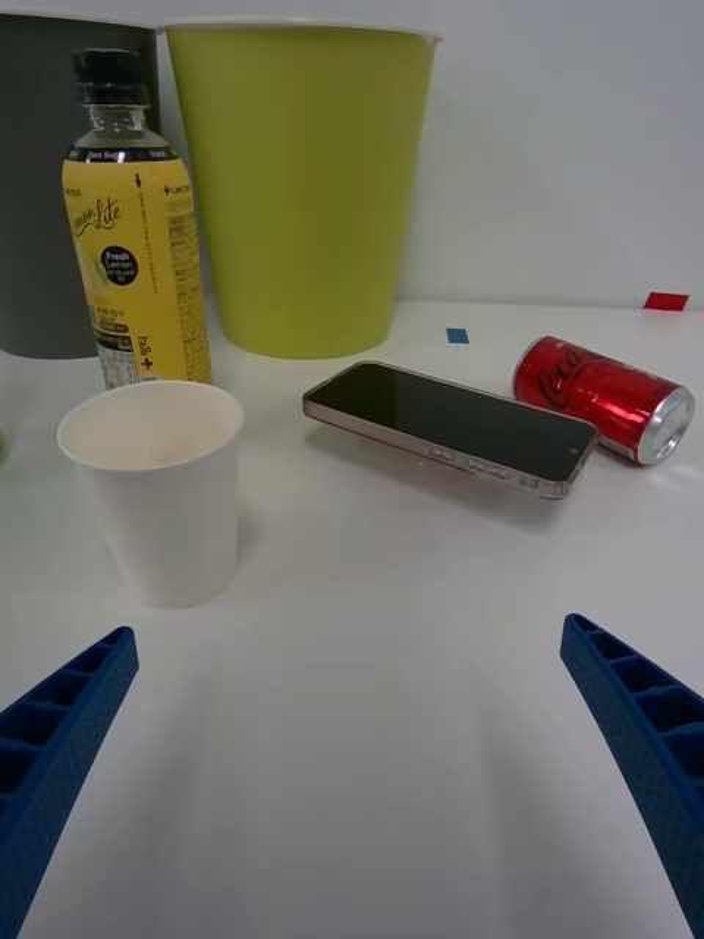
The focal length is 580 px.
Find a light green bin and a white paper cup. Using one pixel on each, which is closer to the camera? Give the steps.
Light green bin: pixel (304, 167), depth ≈ 39.7 cm
White paper cup: pixel (162, 480), depth ≈ 20.5 cm
Comparison: 20.5 < 39.7
Closer to the camera: white paper cup
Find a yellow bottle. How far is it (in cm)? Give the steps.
Position in the image: (131, 213)
Edge pixels: (71, 224), (192, 211)
Size in the image = √((192 - 71)² + (224 - 211)²) = 122 px
Physical size ≈ 6.0 cm
Distance = focal length × physical size / size in the image = 580 × 6.0 / 122 = 28.5 cm
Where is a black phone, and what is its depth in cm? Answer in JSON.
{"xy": [549, 455], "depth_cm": 29.9}
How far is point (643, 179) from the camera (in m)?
0.559
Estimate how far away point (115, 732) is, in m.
0.207
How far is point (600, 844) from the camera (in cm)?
18.1
